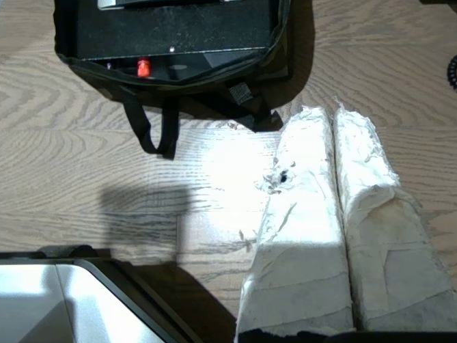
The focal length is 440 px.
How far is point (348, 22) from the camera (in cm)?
73.9
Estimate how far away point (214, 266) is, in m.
0.677
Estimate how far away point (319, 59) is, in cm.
72.9
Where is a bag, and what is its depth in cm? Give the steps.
Position in the image: (191, 43)
Opposite edges: (55, 29), (287, 29)
Apparent span = 287 - 55 = 232 px
Physical span: about 30.4 cm
Distance = focal length * physical span / apparent span = 440 * 30.4 / 232 = 57.7 cm
